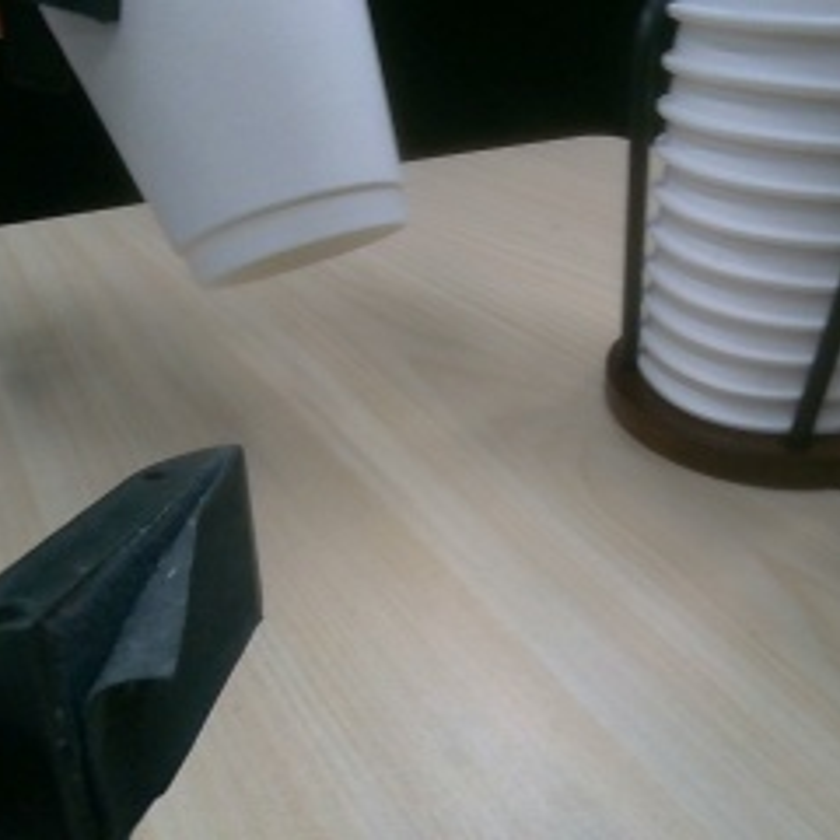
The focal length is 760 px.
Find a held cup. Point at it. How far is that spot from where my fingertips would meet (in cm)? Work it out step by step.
Where the fingertips would meet: pixel (594, 479), depth: about 11.2 cm
Held cup: pixel (236, 131), depth: about 17.8 cm
Forward = object depth - fingertip depth = 17.8 - 11.2 = 6.6 cm
Right of the fingertips: about -7.9 cm
Down from the fingertips: about -7.7 cm
Total distance = sqrt(forward^2 + right^2 + down^2) = sqrt(6.6^2 + (-7.9)^2 + (-7.7)^2) = 12.9 cm
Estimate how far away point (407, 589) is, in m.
0.190
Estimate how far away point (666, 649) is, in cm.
17.5
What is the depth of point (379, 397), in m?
0.268
